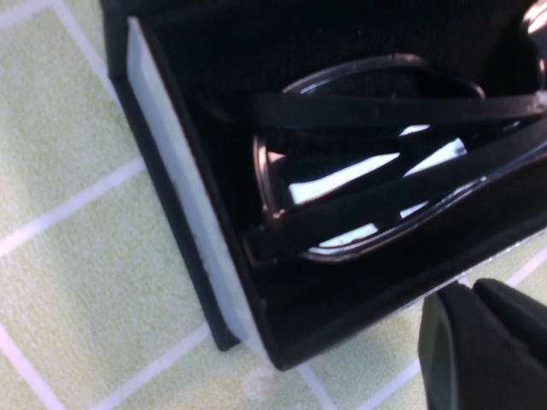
Of the point at x=522, y=323 and the point at x=177, y=237, the one farther from the camera is the point at x=177, y=237.
The point at x=82, y=43 sits 11.5 centimetres from the camera.
The camera sees the point at x=126, y=266 at a depth of 11.5 centimetres.
The distance between the lens and the point at x=91, y=304 is 11.2 centimetres.
